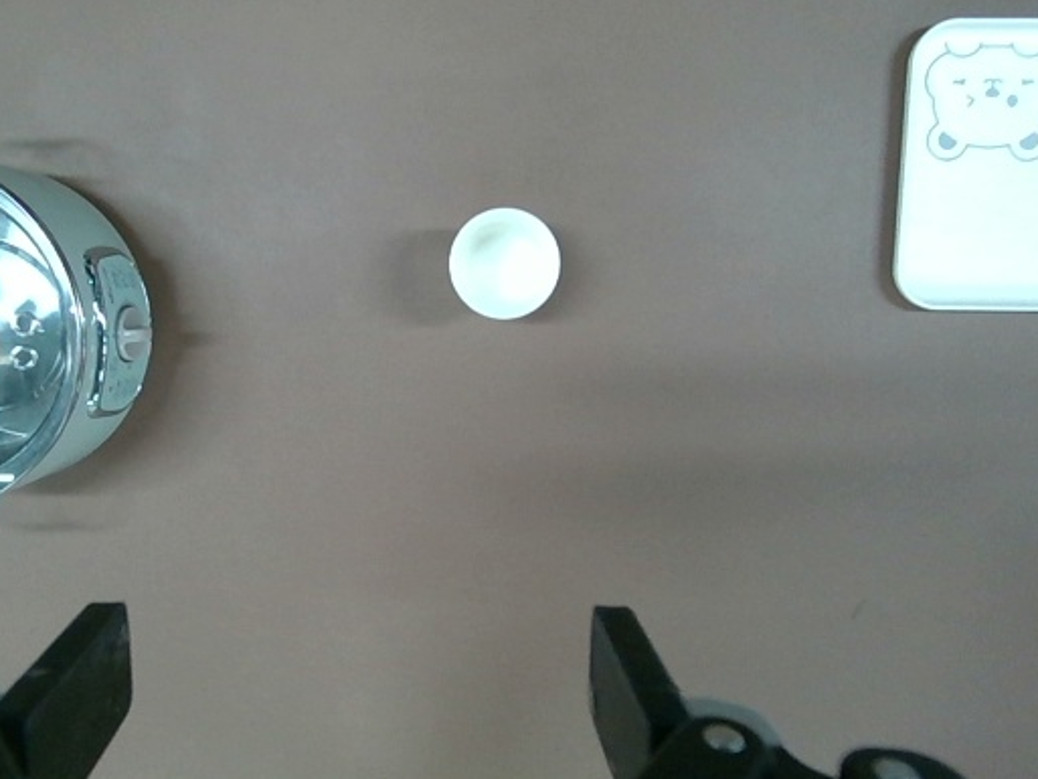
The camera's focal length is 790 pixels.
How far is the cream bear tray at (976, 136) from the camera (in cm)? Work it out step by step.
Actual size ≈ 22.1 cm
Edges: (972, 19), (972, 308)
Apparent size = 308 - 19 = 289 px
Depth = focal length · actual size / apparent size = 790 · 22.1 / 289 = 60.4 cm
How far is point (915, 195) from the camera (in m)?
0.609
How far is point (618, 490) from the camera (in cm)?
64.6
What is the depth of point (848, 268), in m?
0.621
